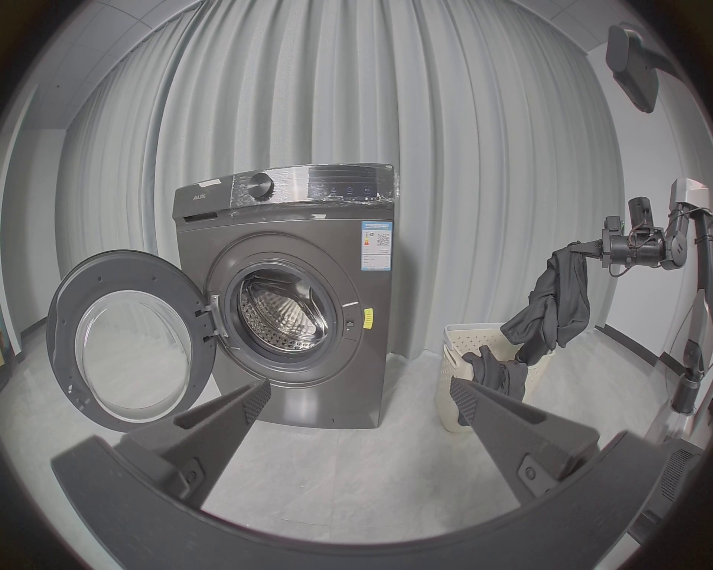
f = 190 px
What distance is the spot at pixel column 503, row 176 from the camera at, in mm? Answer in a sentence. The estimated depth of the spot at pixel column 503, row 176 from the camera is 714 mm.
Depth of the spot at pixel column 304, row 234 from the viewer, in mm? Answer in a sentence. The camera is separated from the spot at pixel column 304, row 234 by 418 mm.
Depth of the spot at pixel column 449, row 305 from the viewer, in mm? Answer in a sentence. In camera coordinates, the spot at pixel column 449, row 305 has a depth of 949 mm.
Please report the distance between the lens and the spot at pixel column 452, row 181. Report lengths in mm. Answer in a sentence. The spot at pixel column 452, row 181 appears at a camera distance of 796 mm.
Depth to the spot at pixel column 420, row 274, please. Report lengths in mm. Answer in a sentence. The depth at the spot at pixel column 420, row 274 is 872 mm.
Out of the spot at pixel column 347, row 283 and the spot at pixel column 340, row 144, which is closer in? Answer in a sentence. Looking at the spot at pixel column 347, row 283 and the spot at pixel column 340, row 144, the camera sits closer to the spot at pixel column 347, row 283.
